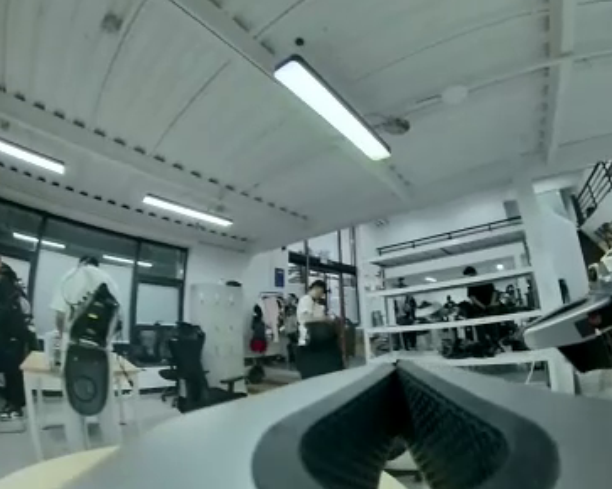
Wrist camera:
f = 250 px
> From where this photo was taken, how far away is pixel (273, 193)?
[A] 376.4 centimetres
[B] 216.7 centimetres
A
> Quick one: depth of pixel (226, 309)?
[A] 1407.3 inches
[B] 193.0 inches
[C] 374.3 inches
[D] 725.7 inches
B
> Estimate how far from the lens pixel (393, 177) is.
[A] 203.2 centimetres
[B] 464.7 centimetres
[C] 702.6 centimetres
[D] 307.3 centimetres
D
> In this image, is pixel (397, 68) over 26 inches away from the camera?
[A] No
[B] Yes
B
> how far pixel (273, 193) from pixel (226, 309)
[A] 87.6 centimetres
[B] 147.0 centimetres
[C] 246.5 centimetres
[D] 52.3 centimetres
C
